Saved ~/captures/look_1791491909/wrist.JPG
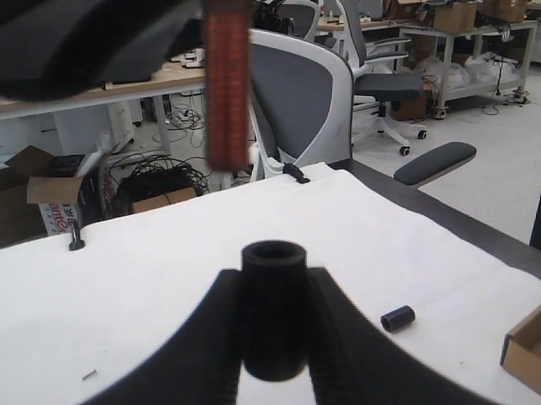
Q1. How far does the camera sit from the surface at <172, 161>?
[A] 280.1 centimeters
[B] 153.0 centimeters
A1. A

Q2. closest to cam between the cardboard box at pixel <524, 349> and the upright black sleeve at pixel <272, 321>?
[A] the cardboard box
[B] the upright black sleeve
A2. B

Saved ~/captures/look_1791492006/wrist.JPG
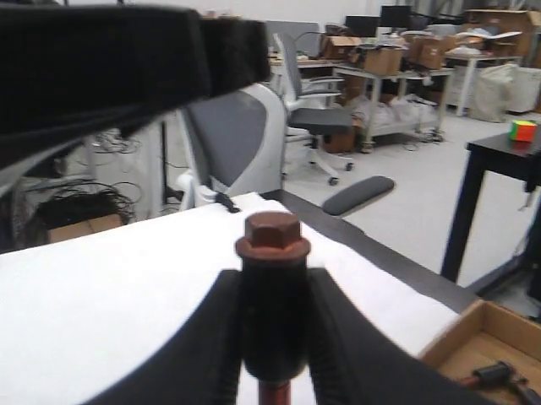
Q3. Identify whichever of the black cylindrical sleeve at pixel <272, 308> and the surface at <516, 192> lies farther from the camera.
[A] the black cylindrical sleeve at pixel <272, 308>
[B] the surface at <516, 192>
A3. B

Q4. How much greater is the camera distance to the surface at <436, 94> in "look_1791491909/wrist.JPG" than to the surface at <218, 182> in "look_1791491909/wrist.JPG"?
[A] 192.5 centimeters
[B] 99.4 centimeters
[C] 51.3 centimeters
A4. B

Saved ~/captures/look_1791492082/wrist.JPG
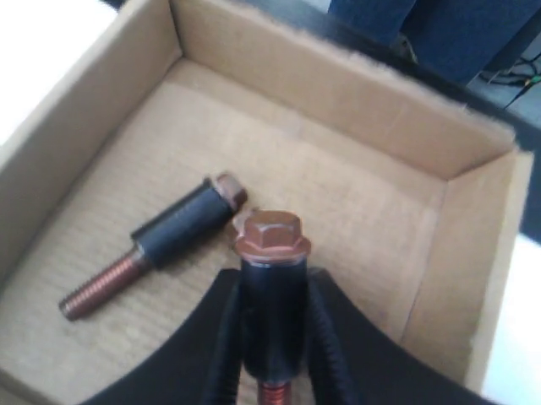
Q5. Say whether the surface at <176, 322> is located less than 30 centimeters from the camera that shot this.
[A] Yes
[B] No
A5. A

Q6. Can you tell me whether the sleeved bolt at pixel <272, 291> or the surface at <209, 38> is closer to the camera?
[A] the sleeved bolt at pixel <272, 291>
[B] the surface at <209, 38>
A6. A

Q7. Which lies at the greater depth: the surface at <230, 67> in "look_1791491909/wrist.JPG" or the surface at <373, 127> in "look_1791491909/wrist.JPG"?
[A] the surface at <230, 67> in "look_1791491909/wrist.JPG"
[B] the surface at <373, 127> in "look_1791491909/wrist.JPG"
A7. B

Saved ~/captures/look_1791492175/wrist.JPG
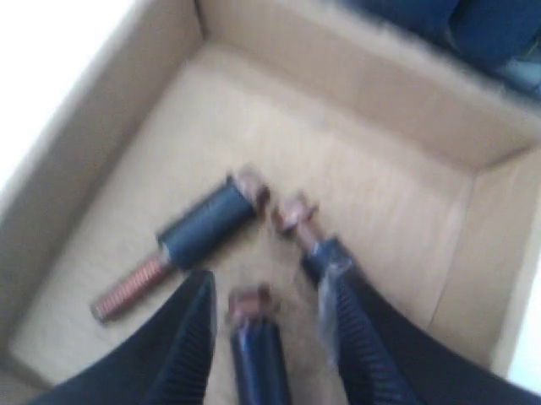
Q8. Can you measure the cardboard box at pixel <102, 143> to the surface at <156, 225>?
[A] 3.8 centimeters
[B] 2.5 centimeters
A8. A

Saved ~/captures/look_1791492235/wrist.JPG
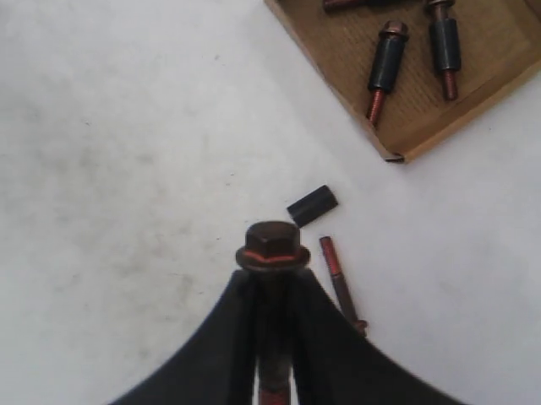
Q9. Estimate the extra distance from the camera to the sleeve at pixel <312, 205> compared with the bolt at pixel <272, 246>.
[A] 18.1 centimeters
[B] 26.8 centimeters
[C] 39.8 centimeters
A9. A

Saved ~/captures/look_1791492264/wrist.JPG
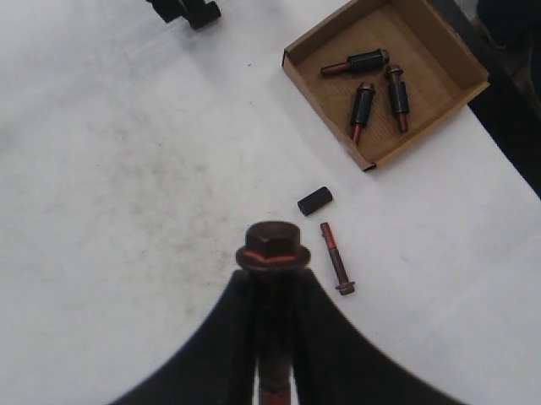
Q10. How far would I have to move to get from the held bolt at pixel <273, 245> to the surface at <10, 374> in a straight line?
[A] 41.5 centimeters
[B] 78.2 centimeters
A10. A

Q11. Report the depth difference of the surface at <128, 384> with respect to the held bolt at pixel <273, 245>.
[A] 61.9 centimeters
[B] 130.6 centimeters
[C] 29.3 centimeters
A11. C

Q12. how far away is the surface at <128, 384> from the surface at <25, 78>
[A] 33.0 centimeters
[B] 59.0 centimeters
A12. A

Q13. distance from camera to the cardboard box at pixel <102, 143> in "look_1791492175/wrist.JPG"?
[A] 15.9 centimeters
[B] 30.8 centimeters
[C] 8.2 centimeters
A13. A

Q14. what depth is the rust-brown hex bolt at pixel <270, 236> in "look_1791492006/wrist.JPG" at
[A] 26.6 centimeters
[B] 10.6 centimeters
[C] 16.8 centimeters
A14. B

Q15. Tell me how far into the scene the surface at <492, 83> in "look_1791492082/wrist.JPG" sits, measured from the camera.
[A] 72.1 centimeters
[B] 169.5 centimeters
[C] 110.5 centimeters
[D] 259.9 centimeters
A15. C

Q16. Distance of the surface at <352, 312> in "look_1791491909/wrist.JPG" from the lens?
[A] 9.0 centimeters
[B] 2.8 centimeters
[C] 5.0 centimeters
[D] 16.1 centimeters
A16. A

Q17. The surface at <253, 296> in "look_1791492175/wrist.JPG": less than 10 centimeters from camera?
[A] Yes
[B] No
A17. B

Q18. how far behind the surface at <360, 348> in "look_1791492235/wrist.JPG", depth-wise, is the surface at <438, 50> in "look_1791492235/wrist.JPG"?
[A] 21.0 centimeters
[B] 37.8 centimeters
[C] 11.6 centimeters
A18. A

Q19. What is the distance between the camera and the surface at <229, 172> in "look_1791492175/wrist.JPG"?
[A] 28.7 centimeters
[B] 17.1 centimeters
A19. B

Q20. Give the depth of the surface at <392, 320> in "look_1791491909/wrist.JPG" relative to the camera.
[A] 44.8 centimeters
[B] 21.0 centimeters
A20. A

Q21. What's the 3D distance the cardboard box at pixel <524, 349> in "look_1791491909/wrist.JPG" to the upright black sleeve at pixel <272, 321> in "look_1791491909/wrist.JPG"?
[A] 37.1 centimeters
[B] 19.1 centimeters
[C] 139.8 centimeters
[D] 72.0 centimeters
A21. A

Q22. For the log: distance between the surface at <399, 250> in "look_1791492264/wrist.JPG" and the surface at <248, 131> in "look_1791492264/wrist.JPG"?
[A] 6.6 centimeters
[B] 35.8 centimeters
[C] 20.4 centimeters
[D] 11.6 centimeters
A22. C

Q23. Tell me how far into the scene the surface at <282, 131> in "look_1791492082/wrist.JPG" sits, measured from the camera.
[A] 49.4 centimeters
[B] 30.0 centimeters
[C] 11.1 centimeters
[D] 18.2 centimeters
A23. D

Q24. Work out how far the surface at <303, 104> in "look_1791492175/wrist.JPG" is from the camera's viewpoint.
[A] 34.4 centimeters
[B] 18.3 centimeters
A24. B

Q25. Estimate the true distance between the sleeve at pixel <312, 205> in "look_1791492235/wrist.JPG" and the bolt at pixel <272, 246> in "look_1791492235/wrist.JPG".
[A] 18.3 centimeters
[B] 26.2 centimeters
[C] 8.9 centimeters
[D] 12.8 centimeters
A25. A

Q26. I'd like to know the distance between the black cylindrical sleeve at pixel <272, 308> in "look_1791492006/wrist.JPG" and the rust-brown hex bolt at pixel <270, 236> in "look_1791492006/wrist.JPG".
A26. 1.8 centimeters

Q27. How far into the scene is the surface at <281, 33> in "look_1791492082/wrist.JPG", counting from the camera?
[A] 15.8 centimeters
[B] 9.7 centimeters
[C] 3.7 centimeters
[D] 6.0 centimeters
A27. A

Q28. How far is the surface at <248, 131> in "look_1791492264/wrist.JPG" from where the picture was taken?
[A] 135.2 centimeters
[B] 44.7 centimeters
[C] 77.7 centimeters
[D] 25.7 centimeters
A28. B

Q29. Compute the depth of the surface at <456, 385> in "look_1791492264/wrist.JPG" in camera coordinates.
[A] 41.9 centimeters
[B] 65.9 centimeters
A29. A

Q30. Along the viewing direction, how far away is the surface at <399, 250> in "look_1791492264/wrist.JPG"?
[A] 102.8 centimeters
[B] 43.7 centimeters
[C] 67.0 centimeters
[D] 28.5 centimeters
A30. B

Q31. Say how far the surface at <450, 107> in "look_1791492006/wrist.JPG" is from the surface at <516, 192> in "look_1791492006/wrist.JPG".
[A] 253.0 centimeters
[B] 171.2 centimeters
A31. A

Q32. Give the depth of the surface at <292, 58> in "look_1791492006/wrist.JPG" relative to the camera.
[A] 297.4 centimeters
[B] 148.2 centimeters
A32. A

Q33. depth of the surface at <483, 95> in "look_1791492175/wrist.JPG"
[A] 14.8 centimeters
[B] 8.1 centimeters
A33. A

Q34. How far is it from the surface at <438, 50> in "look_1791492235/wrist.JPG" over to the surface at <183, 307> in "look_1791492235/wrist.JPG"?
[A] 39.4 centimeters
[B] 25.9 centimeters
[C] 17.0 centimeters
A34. B

